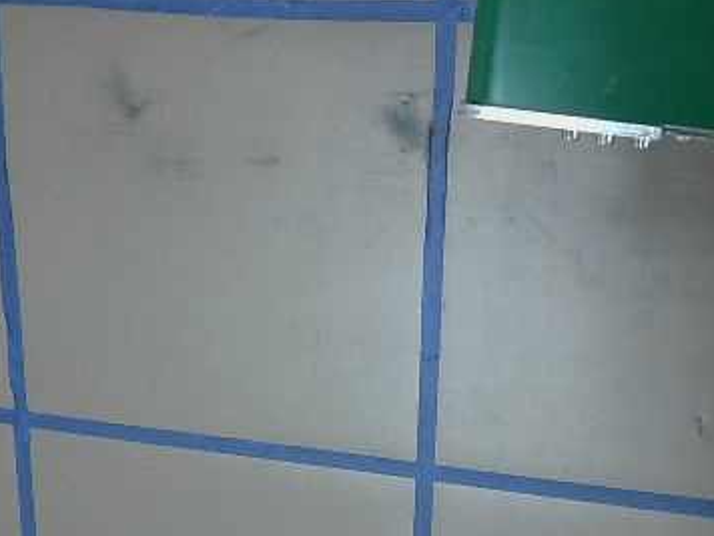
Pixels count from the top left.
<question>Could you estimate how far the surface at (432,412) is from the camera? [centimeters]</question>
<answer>It's about 48.7 centimeters away.</answer>
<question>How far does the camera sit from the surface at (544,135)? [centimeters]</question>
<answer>It's about 44.0 centimeters away.</answer>
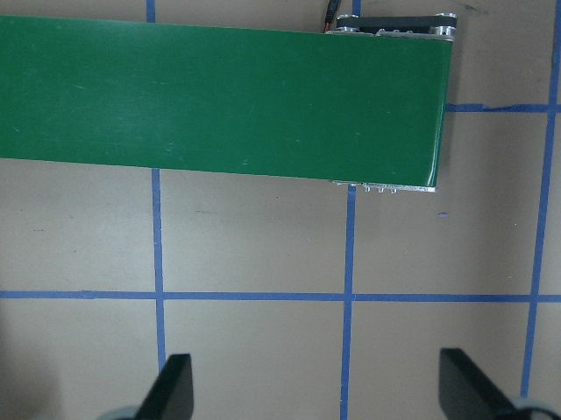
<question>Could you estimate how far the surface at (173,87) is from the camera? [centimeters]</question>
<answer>It's about 42.8 centimeters away.</answer>
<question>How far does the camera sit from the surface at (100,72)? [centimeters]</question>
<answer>It's about 42.7 centimeters away.</answer>
